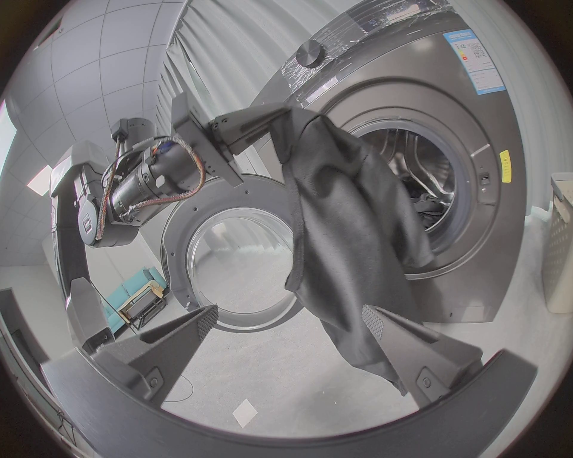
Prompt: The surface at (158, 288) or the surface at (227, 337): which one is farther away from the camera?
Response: surface at (158, 288)

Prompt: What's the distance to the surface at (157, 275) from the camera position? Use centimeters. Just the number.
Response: 227.6

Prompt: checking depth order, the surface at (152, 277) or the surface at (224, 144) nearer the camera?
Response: surface at (224, 144)

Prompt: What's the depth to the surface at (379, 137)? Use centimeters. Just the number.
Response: 43.5

